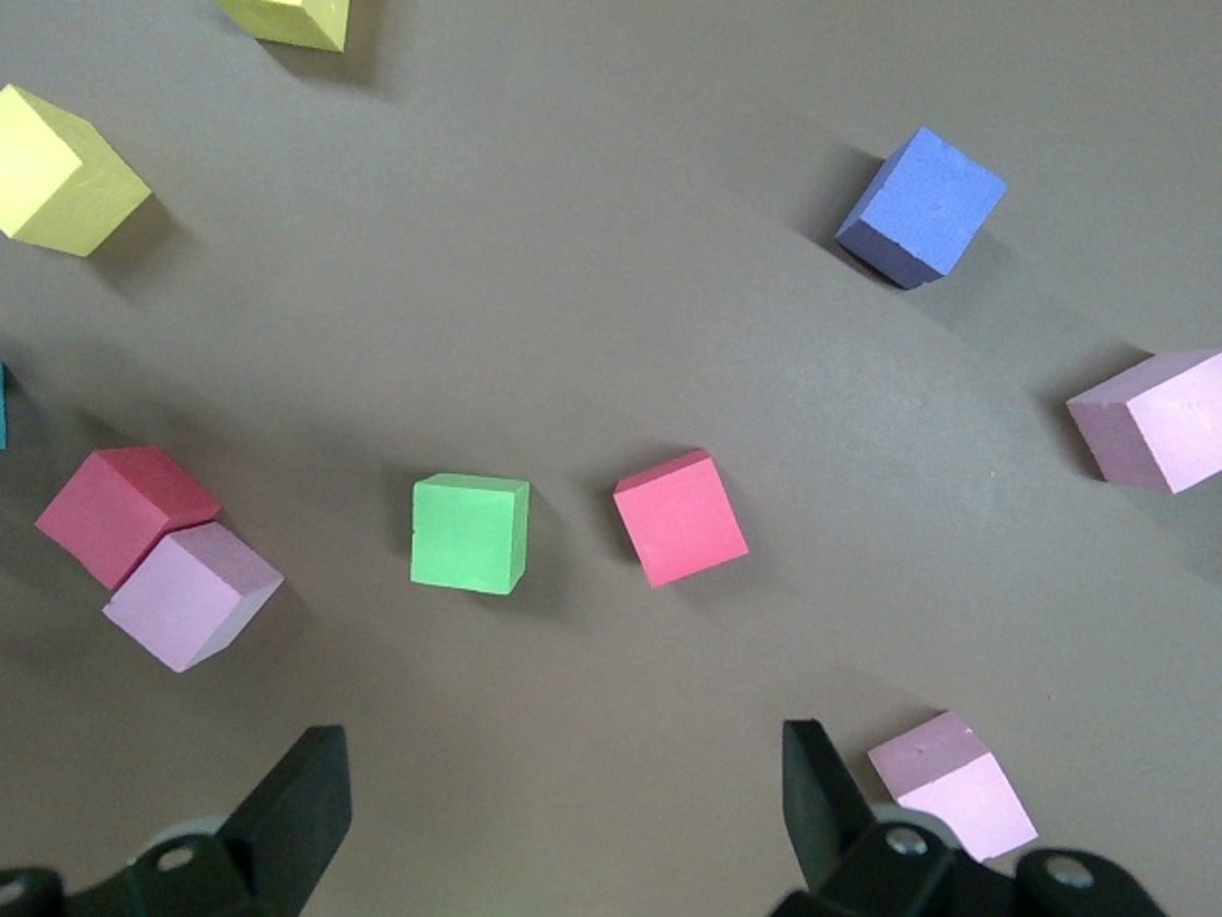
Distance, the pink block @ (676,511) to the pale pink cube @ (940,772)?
22.0 centimeters
